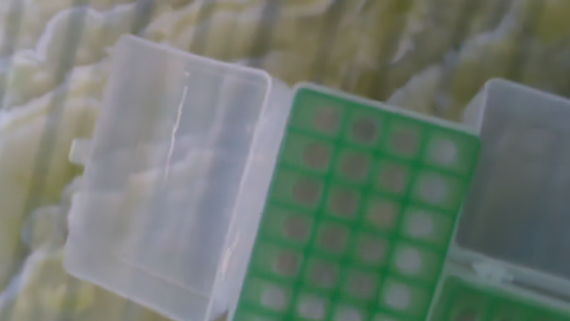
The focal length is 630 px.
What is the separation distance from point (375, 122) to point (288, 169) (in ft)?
0.14

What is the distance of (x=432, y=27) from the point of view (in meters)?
0.41

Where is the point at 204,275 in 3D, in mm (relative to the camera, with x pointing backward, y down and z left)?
(-416, 77, 54)

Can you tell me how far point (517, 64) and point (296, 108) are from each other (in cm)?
19.7

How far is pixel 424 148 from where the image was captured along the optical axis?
27.8 centimetres

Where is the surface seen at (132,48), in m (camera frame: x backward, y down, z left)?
(-0.410, -0.073, 0.100)

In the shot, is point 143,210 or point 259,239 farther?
point 143,210

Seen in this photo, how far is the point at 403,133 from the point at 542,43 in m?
0.18

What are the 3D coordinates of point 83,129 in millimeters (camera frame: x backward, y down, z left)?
(-415, -21, 134)

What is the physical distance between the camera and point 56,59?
0.41 meters

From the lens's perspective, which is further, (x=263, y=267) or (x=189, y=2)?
(x=189, y=2)

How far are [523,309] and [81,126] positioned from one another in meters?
0.29

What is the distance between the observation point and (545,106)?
0.32 meters

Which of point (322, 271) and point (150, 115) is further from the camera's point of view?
point (150, 115)

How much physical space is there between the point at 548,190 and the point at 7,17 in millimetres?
367

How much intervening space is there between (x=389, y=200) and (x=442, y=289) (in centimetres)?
4.7

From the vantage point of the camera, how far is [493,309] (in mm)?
284

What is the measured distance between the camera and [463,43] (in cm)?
40.7

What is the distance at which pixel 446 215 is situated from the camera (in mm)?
280

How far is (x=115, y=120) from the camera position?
41.4 centimetres

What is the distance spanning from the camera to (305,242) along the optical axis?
281 millimetres
